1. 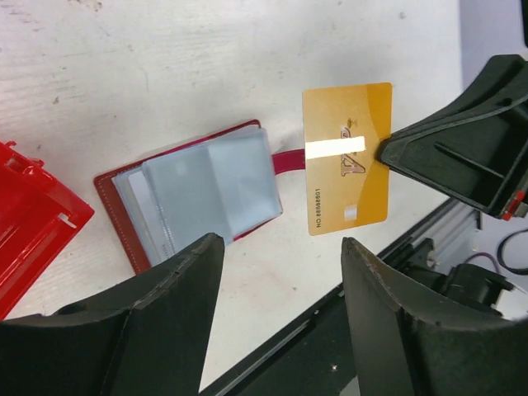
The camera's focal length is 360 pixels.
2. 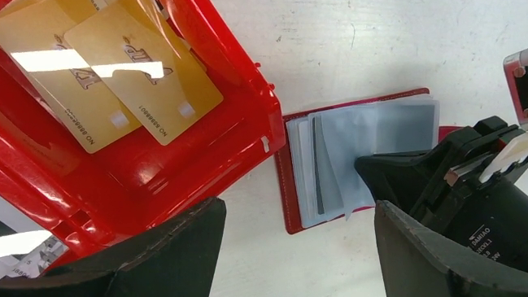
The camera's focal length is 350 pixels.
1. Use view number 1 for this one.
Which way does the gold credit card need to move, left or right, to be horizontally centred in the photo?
left
